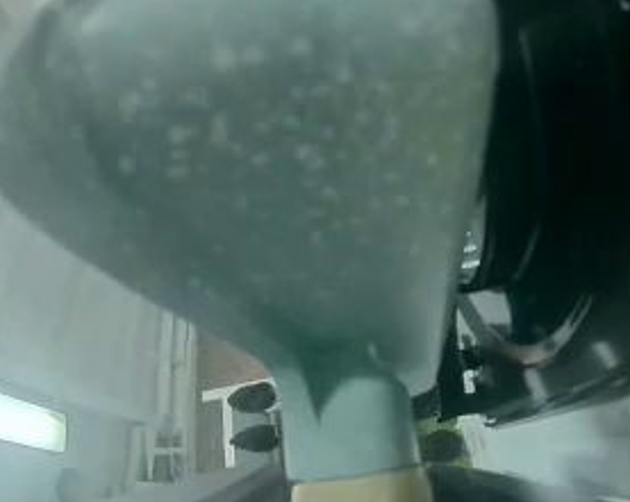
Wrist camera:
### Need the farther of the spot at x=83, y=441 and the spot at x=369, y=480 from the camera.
the spot at x=83, y=441

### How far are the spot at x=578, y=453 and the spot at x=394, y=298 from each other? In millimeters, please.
60 mm

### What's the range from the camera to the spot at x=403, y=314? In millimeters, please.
78 mm

